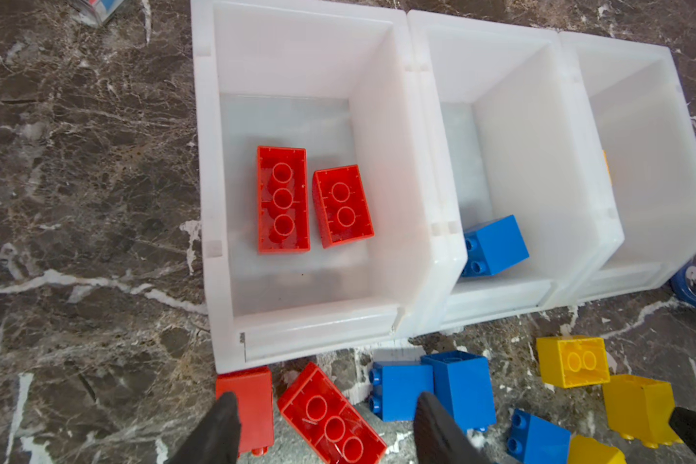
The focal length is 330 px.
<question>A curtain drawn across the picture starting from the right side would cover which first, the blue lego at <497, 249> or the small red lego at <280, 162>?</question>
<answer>the blue lego</answer>
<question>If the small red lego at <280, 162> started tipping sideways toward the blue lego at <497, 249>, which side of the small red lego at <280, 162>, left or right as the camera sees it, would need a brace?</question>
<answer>right</answer>
